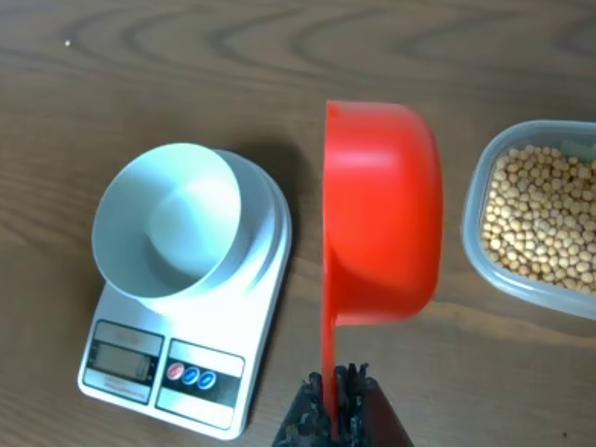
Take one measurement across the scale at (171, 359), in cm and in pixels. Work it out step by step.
Physical size: about 21.1 cm
Edges: (147, 413), (215, 150)
Size in pixels = sqrt((215 - 147)^2 + (413 - 150)^2) = 272 px
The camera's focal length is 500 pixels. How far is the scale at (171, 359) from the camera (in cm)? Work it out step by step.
Distance = focal length * physical size / size in pixels = 500 * 21.1 / 272 = 38.8 cm
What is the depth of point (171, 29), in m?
0.528
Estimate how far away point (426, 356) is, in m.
0.361
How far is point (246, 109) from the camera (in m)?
0.470
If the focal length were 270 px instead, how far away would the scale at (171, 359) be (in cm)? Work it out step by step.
Distance = focal length * physical size / size in pixels = 270 * 21.1 / 272 = 20.9 cm
